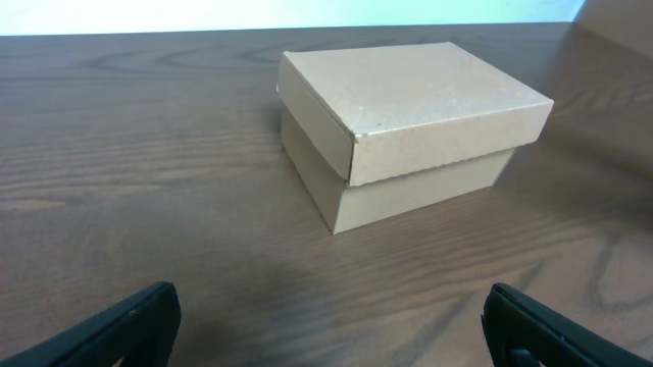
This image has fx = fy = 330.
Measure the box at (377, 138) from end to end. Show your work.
True size ≈ 23.8 cm
Endpoints: (284, 144), (540, 129)
Size in pixels = √((540 - 284)² + (144 - 129)²) = 256 px
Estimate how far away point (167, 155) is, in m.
0.324
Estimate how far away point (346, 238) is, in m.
0.280
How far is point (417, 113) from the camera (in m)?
0.233
